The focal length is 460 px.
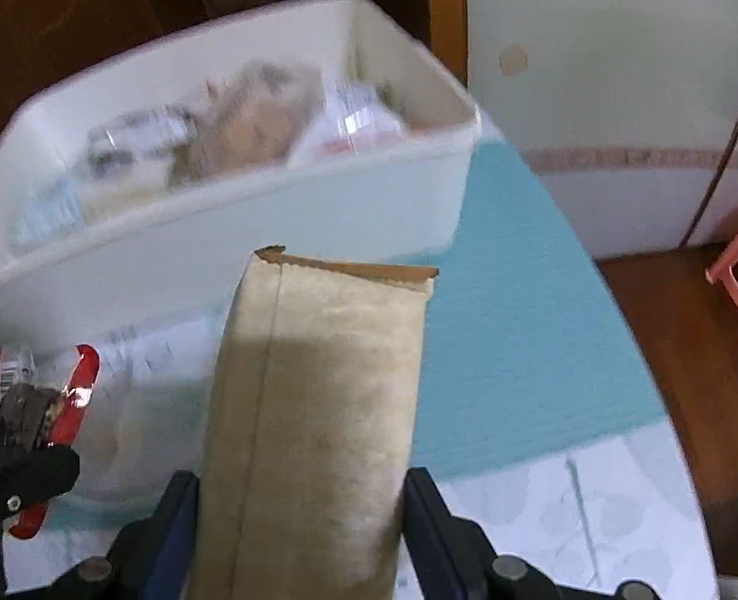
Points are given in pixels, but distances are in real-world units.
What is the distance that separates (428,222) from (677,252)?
1.23 metres

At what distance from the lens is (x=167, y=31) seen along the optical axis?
98.7 centimetres

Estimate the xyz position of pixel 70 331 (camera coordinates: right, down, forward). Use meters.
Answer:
(-0.169, 0.014, 0.222)

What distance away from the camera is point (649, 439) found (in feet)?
0.63

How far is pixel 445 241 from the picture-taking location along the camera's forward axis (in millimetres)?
250

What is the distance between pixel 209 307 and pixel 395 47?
8.31 inches

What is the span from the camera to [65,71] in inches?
37.83

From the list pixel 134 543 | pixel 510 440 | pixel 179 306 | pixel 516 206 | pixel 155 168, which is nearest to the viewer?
pixel 134 543

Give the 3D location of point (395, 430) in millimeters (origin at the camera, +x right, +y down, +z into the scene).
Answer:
(7, 32, 112)

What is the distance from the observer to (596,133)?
2.485 ft

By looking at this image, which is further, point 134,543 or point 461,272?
point 461,272

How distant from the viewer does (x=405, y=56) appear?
0.27m

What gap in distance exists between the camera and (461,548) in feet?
0.26

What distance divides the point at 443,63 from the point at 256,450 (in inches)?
24.90

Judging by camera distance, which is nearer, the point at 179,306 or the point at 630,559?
the point at 630,559

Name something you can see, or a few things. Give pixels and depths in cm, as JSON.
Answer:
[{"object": "white leaf-print tablecloth", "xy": [560, 564], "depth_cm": 16.4}, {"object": "long tan paper snack packet", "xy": [313, 443], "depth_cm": 10.6}, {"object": "teal mat", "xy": [523, 368], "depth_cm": 21.9}]

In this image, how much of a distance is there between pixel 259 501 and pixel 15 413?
0.12 metres

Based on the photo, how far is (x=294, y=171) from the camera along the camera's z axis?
18.2 centimetres
